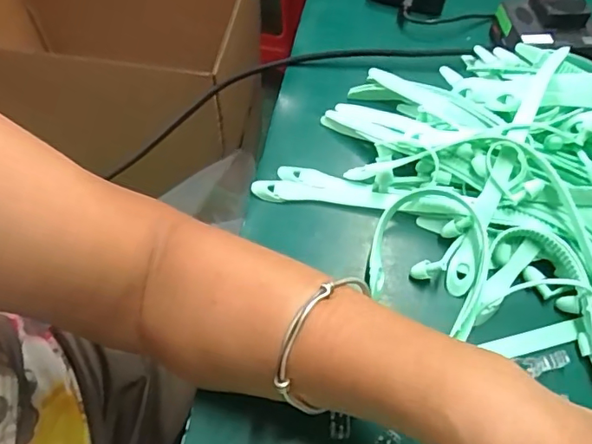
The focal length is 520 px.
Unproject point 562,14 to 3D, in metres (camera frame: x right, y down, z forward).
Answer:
(0.222, -0.173, 0.416)

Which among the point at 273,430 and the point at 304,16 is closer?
the point at 273,430

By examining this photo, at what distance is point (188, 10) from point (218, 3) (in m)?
0.073

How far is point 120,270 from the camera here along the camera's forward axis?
9.83 inches

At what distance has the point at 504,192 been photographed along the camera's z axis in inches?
13.04

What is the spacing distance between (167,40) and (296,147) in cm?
83.1

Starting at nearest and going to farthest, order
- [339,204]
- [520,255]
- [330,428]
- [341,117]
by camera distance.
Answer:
[330,428]
[520,255]
[339,204]
[341,117]

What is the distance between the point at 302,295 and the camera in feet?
0.787

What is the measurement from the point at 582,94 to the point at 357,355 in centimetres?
25.8

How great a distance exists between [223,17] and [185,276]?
884mm

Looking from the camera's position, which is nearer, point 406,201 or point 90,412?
point 406,201

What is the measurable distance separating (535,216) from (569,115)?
78mm

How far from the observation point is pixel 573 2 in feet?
1.370

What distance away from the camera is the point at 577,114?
345mm

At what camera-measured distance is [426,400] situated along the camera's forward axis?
0.644 feet

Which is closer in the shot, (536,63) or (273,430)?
(273,430)

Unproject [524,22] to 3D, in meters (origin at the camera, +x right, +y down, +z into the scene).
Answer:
(0.200, -0.174, 0.438)

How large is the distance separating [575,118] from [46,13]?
1.178 m

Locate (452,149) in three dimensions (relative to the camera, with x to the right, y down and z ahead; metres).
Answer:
(0.108, -0.050, 0.352)

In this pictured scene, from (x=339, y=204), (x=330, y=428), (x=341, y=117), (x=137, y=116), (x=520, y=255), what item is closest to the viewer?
(x=330, y=428)

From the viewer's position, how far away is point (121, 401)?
0.408 meters

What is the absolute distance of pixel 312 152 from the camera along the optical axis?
0.383 meters

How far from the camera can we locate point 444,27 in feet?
1.511
